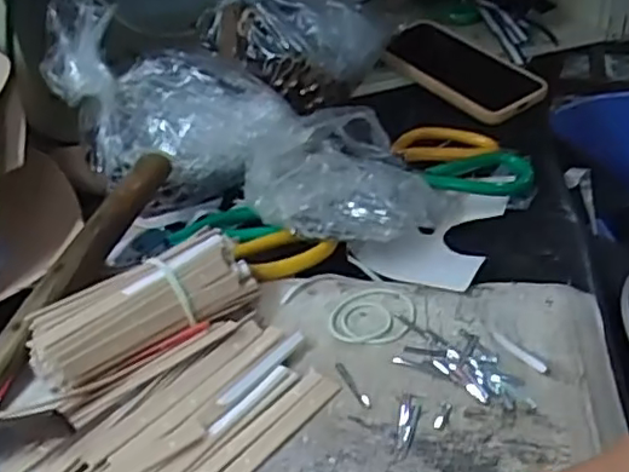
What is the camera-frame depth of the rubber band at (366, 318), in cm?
40.0
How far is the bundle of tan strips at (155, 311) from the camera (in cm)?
37.8
